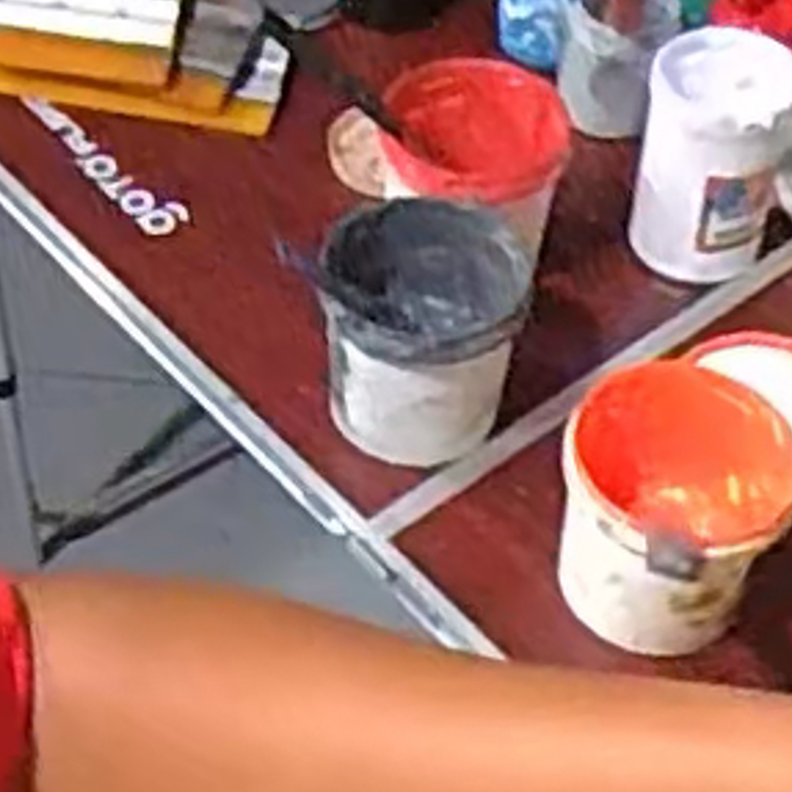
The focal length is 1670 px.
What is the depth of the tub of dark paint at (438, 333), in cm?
104.8
